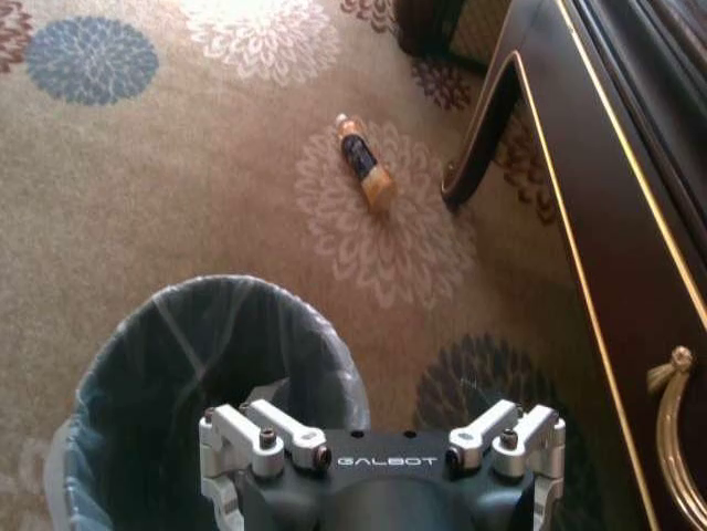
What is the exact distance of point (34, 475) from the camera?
1.517 feet

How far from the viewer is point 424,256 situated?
811 mm

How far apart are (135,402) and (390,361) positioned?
44.0 centimetres

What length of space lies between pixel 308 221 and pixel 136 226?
0.32m

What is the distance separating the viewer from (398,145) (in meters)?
0.96

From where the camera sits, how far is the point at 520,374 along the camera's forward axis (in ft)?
2.41

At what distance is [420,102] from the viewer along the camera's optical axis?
42.69 inches

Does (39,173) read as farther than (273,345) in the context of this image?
Yes

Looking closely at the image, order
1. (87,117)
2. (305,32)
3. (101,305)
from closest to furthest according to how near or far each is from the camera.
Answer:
1. (101,305)
2. (87,117)
3. (305,32)

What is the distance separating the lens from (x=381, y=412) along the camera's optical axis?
623mm

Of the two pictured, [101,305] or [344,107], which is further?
[344,107]

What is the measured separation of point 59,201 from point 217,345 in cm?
49.1

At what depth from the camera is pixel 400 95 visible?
1.07 m

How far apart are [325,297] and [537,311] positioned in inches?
19.51

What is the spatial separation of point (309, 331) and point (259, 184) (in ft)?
1.61

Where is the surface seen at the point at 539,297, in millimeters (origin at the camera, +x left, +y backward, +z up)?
(-435, -844, -43)

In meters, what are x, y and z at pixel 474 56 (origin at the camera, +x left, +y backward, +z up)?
(-0.399, -1.197, 0.542)

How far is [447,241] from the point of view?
0.85m

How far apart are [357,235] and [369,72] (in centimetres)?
49.0

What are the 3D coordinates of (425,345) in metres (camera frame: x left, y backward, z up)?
(-0.138, -0.706, -0.107)

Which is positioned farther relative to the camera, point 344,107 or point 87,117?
point 344,107

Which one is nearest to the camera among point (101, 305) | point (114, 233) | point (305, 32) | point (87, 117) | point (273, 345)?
point (273, 345)

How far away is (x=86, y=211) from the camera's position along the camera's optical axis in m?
0.64
